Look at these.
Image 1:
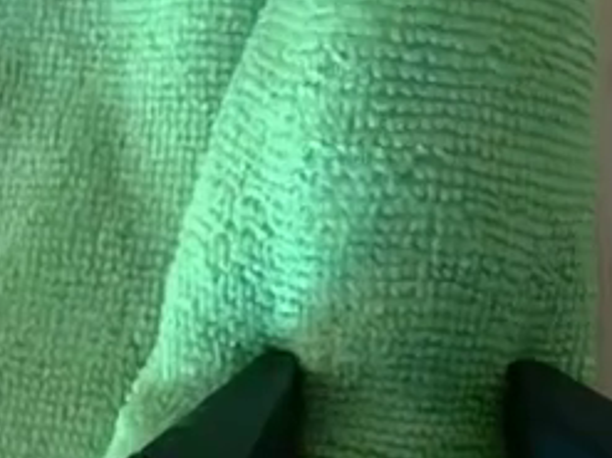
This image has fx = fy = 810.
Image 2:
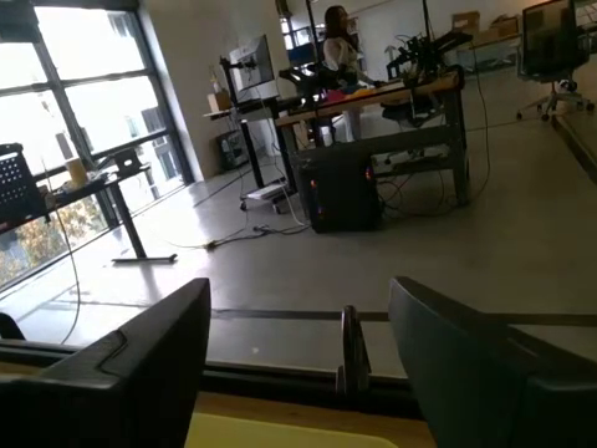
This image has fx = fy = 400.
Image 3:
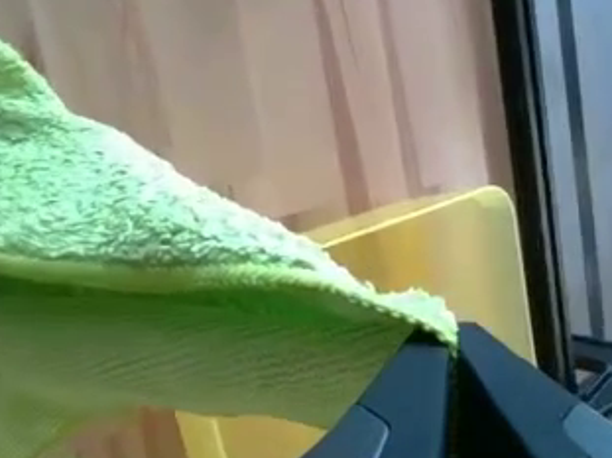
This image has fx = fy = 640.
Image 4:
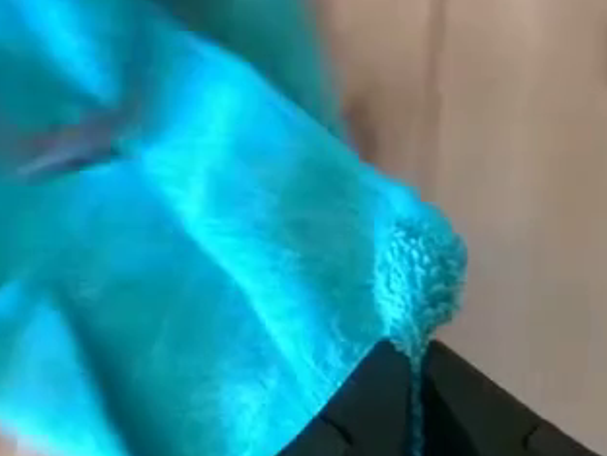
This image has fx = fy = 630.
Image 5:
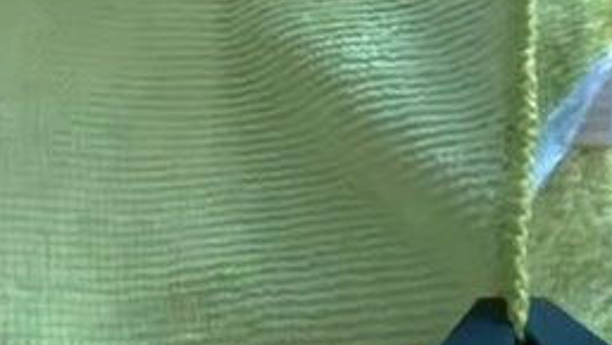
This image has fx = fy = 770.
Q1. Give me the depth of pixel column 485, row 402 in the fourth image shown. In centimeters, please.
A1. 7.7

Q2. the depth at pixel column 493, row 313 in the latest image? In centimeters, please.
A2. 9.5

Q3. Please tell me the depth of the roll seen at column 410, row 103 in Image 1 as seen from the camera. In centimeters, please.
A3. 10.3

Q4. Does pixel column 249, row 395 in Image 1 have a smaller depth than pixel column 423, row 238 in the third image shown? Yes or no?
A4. Yes.

